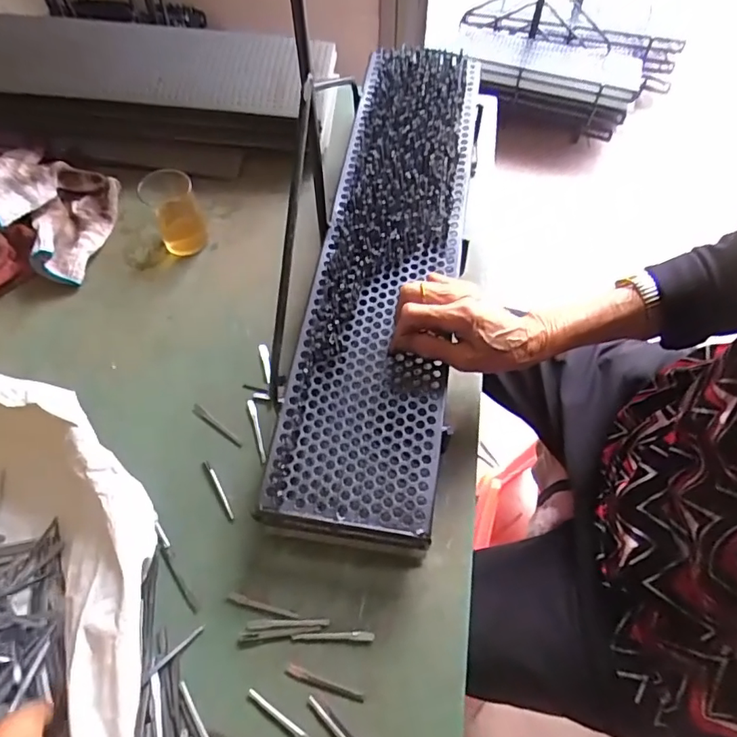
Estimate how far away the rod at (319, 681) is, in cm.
42.3
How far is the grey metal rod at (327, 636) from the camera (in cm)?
43.6
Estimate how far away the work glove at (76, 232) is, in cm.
62.4
